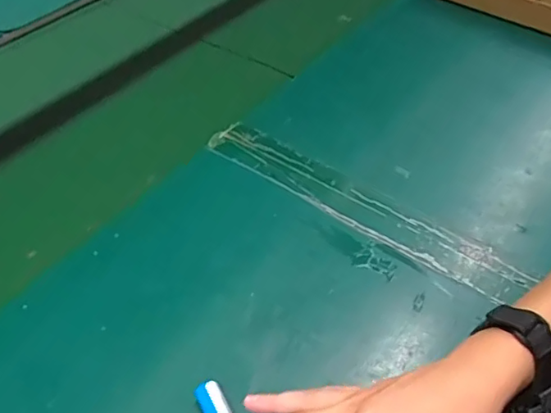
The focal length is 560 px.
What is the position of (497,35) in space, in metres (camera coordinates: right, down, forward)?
(0.322, -0.248, 0.772)

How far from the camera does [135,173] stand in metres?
0.627

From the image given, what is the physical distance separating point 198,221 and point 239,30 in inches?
25.54

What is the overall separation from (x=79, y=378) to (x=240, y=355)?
0.126m

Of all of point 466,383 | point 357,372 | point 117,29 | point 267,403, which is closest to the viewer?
point 466,383

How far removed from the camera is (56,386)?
0.464m

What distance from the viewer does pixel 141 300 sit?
50.8cm

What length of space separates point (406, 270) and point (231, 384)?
0.188m

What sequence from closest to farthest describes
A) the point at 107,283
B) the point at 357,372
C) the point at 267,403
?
1. the point at 267,403
2. the point at 357,372
3. the point at 107,283

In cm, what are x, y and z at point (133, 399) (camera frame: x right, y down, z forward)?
(-10.7, 14.8, 45.0)

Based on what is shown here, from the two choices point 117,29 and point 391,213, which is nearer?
point 391,213

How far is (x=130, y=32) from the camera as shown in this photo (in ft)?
2.741

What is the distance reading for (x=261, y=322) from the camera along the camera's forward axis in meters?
0.486

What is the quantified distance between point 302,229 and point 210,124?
0.197 meters

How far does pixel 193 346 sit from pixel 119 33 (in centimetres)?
53.4

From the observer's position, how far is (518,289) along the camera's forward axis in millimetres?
490

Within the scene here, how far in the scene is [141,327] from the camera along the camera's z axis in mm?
491

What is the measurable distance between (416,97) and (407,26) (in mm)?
161

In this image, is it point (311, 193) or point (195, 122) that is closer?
point (311, 193)

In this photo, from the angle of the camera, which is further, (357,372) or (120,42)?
(120,42)

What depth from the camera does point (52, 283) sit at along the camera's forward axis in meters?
0.526

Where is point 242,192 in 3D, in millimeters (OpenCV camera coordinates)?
(-33, -15, 589)

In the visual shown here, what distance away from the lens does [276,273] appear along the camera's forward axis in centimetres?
51.8
